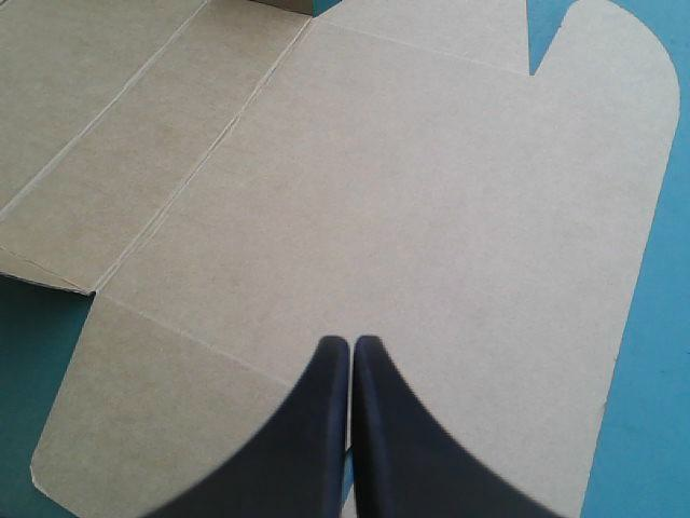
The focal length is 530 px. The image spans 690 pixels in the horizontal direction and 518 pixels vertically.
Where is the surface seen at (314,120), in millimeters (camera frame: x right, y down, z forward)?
(-21, -81, 381)

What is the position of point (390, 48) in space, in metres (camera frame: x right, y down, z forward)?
(0.037, -0.145, 0.416)

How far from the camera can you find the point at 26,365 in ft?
0.976

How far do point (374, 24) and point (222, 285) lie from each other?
0.820 ft

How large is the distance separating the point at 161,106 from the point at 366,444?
14.42 inches

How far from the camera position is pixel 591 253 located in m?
0.315

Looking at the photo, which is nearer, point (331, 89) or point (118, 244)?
point (118, 244)

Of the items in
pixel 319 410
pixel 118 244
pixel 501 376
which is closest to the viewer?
pixel 319 410

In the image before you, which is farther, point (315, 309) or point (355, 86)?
point (355, 86)

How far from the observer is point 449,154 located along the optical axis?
359 mm

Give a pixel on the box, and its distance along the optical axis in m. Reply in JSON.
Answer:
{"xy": [378, 205], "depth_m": 0.340}

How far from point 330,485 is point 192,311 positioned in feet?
0.845

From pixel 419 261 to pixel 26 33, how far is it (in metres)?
0.380

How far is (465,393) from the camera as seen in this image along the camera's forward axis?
27.7 centimetres

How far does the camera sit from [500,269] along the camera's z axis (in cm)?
31.3

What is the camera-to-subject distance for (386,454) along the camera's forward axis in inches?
2.92

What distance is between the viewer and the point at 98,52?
1.411ft

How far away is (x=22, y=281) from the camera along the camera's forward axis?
12.81 inches
